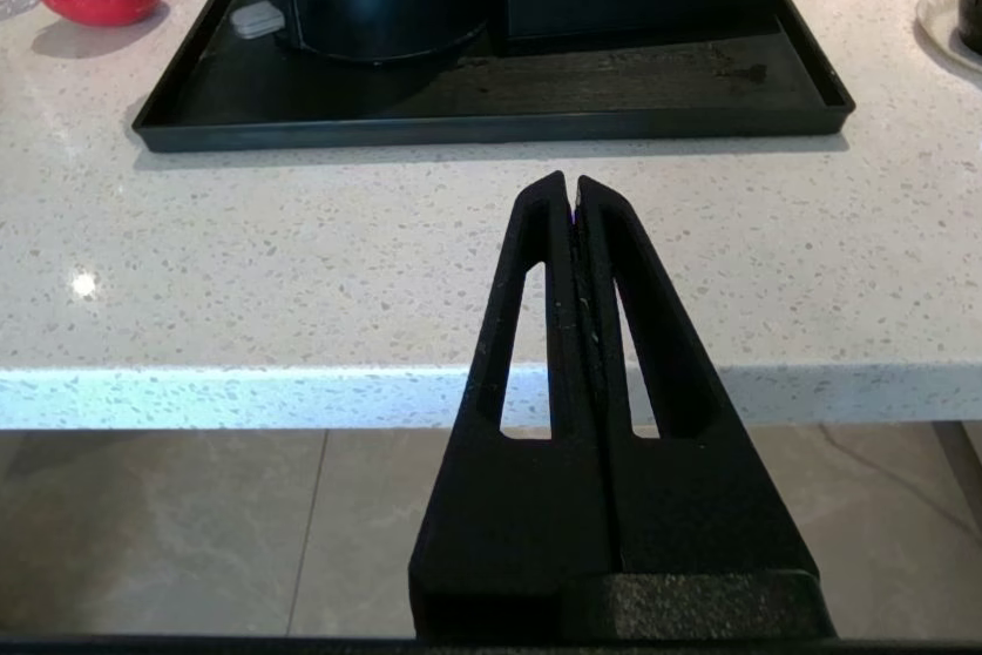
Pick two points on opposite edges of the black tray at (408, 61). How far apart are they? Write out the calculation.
Actual span ~ 36.1 cm
Opposite edges: (166, 68), (821, 50)
Span in pixels = sqrt((821 - 166)**2 + (68 - 50)**2) = 655 px
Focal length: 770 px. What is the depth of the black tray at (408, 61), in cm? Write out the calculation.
Distance from the camera = focal length * actual span / span in pixels = 770 * 36.1 / 655 = 42.4 cm
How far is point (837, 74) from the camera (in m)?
0.39
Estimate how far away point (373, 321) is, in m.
0.31
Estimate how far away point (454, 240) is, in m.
0.34
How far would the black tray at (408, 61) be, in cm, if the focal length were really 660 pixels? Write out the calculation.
Distance from the camera = focal length * actual span / span in pixels = 660 * 36.1 / 655 = 36.4 cm
